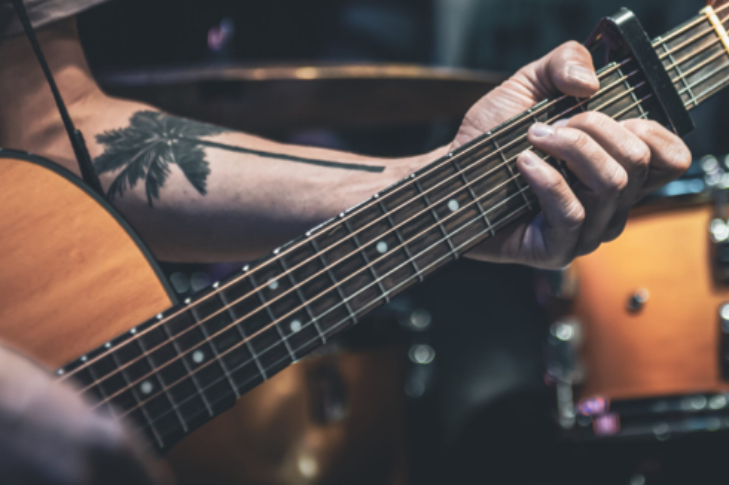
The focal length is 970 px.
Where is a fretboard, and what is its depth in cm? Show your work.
Position in the image: (357, 262)
Endpoints: (113, 405), (714, 42)
Span in the image = sqrt((714 - 113)^2 + (405 - 42)^2) = 702 px
Real span ≈ 40.8 cm
Depth = focal length * real span / span in the image = 970 * 40.8 / 702 = 56.4 cm
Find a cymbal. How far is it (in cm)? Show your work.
Position in the image: (305, 94)
Endpoints: (103, 88), (496, 85)
Span in the image = sqrt((496 - 103)^2 + (88 - 85)^2) = 393 px
Real span ≈ 34.9 cm
Depth = focal length * real span / span in the image = 970 * 34.9 / 393 = 86.1 cm
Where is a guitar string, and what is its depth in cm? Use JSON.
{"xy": [606, 72], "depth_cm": 60.9}
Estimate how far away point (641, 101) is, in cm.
60.6
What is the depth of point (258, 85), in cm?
84.6
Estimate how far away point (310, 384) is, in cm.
98.3
